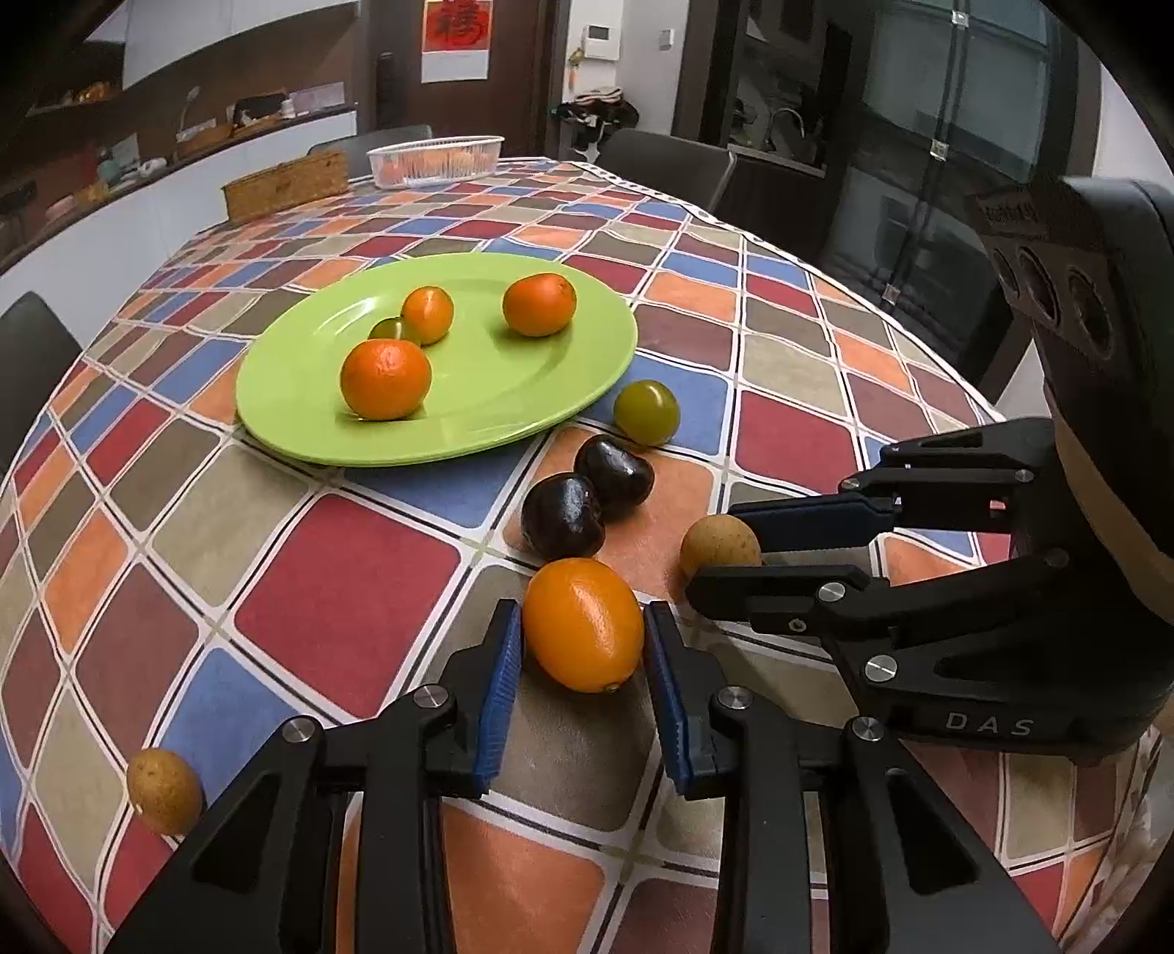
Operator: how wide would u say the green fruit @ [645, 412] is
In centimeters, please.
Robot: 2.8 centimeters.
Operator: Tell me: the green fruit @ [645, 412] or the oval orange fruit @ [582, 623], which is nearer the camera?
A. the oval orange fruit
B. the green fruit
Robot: A. the oval orange fruit
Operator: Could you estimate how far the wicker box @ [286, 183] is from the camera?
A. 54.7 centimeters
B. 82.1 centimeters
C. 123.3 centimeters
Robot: A. 54.7 centimeters
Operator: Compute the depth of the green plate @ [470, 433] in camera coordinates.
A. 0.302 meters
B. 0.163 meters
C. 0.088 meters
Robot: B. 0.163 meters
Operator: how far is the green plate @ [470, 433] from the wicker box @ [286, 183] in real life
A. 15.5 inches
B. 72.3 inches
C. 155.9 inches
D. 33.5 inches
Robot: D. 33.5 inches
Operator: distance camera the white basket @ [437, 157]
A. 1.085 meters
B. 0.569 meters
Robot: B. 0.569 meters
